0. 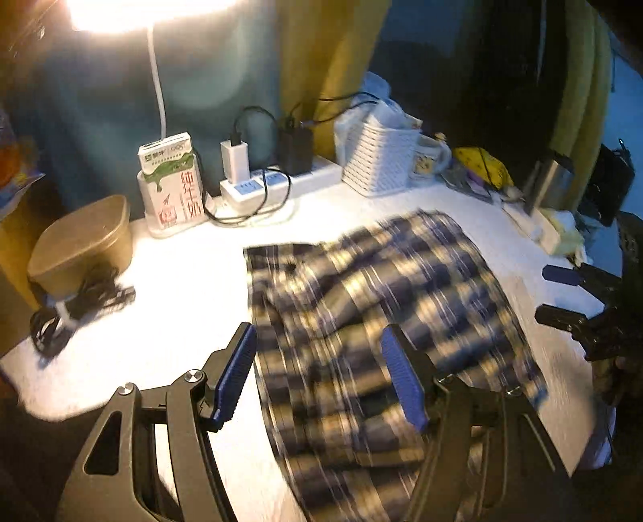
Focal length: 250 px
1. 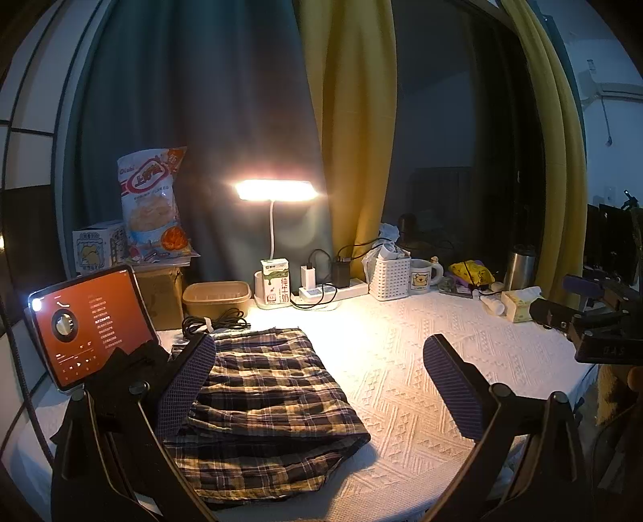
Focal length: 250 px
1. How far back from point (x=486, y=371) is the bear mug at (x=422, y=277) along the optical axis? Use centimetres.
approx. 32.3 centimeters
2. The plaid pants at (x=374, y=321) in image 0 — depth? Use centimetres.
approx. 16.9 centimeters
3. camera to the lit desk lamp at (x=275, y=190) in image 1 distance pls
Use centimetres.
approx. 49.1 centimeters
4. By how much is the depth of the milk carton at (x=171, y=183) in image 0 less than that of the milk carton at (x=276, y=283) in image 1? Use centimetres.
35.7 centimeters
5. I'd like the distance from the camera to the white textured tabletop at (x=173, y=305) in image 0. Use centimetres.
approx. 20.2 centimeters
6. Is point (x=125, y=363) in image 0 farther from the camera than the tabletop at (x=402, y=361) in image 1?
no
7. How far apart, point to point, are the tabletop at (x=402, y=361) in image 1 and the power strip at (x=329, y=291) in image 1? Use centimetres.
approx. 29.7 centimeters
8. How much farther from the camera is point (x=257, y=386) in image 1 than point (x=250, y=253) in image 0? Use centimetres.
4.8 centimeters
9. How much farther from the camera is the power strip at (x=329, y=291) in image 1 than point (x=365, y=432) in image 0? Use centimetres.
51.9 centimeters
